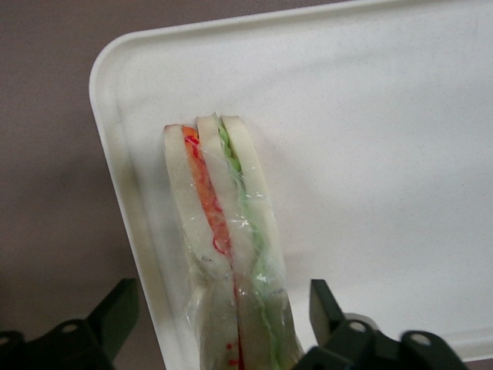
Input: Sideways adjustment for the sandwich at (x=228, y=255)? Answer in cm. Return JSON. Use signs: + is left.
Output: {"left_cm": -0.2}
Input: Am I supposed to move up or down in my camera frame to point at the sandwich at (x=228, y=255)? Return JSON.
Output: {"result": "up"}
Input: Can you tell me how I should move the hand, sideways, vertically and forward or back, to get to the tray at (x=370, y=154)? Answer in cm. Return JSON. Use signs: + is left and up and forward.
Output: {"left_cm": -9.2, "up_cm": 6.9, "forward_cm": 4.4}
